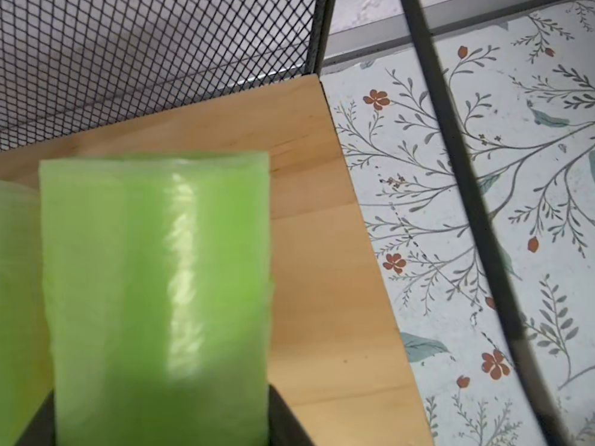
* **the point at (331,314) z-depth:** 15 centimeters
* **the point at (367,183) range from camera:** 34 centimeters
* **the point at (164,38) depth estimate:** 31 centimeters
* **closest to lens, the point at (490,48) or the point at (274,434):** The point at (274,434)
